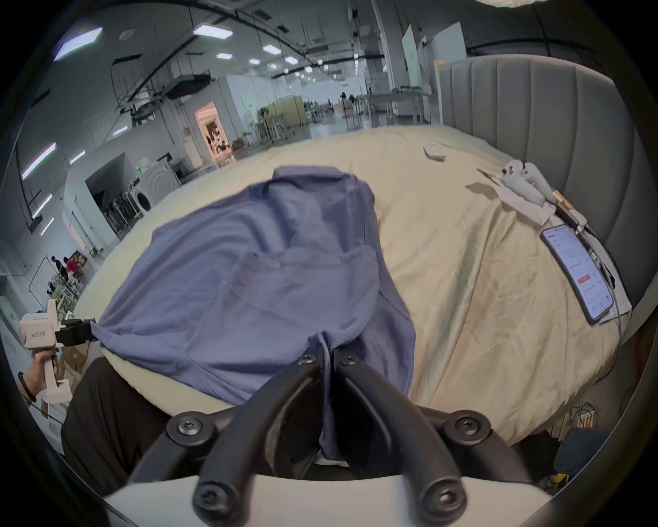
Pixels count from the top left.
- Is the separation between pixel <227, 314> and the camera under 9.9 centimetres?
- No.
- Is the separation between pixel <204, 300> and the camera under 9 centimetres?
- No.
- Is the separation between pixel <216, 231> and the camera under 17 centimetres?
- No.
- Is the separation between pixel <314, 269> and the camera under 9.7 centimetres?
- No.
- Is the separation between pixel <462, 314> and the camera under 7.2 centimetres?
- No.
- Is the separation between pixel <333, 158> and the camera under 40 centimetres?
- No.
